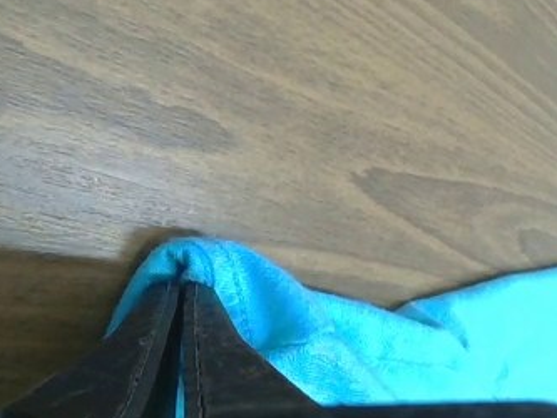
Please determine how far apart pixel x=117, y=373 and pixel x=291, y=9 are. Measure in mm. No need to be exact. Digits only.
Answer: 108
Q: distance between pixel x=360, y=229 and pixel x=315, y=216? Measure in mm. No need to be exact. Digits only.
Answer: 23
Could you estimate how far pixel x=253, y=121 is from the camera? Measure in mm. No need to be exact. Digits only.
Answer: 162
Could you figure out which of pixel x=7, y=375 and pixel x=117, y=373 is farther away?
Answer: pixel x=7, y=375
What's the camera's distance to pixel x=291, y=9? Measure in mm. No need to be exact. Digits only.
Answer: 165
